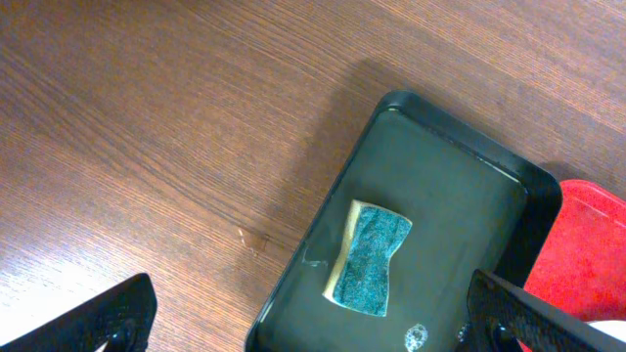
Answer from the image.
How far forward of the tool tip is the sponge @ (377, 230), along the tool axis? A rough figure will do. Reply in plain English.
In the pointing direction, the distance still to close between the jaws and the sponge @ (377, 230) is 16 centimeters.
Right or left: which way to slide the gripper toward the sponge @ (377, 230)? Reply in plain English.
To center on the sponge @ (377, 230), the arm must translate right.
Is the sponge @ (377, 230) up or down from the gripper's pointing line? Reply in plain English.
In the gripper's frame, pointing straight at the sponge @ (377, 230) requires the gripper to move down.
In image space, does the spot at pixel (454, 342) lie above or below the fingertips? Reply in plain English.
The spot at pixel (454, 342) appears below the fingertips in the photo.
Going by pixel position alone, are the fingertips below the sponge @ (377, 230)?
Yes.
